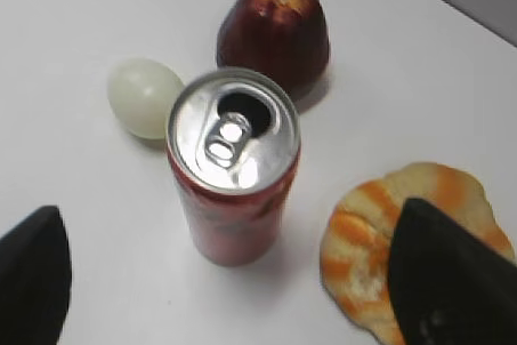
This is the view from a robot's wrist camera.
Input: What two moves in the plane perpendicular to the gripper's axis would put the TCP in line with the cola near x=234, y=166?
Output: 2 mm right, 30 mm down
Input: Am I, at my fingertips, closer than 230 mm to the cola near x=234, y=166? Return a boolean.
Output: True
